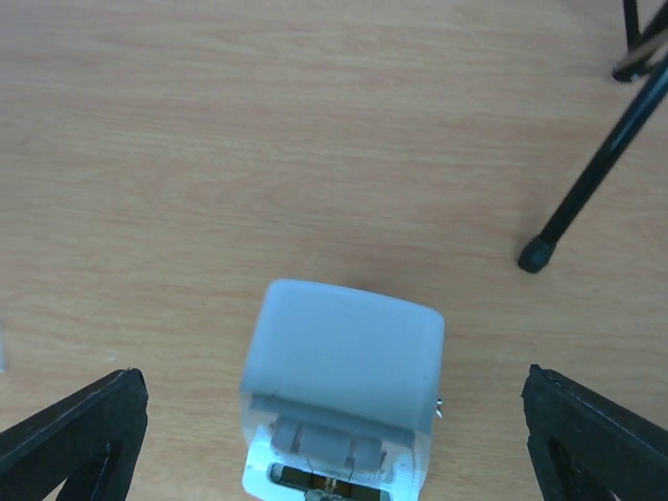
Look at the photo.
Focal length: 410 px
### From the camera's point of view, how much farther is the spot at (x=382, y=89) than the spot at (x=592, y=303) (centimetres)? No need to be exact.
9 centimetres farther.

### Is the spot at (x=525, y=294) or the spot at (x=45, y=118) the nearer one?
The spot at (x=525, y=294), it seems.

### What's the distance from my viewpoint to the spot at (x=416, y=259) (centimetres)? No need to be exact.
The camera is 30 centimetres from the spot at (x=416, y=259).

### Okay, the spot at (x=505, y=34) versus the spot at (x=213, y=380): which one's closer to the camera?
The spot at (x=213, y=380), by the look of it.

